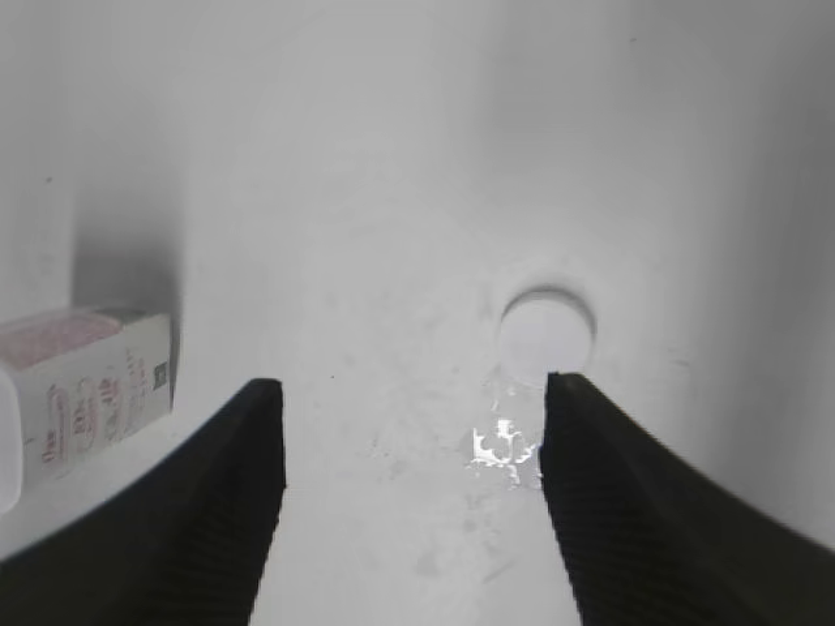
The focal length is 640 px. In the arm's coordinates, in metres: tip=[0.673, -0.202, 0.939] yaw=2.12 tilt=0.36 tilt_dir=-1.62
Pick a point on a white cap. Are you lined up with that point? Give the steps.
White cap: pixel (9, 407)
Going straight down, the gripper lands at: (516, 269)
Offset right in the image ≈ -0.160 m
Offset up in the image ≈ -0.037 m
Image right, in the arm's axes = (cos(yaw), sin(yaw)) = (cos(2.12), sin(2.12)) = (-0.522, 0.853)
Image up, in the arm's axes = (-sin(yaw), cos(yaw)) = (-0.853, -0.522)
Move = offset right * image right + offset up * image up = -0.160 * (-0.522, 0.853) + (-0.037) * (-0.853, -0.522) = (0.115, -0.117) m
Goal = tip + move = (0.673, -0.202) + (0.115, -0.117) = (0.788, -0.319) m
Length of the move = sqrt(0.115^2 + (-0.117)^2) = 0.164 m
Lined up (within 0.02 m)? 0.164 >= 0.02, so no
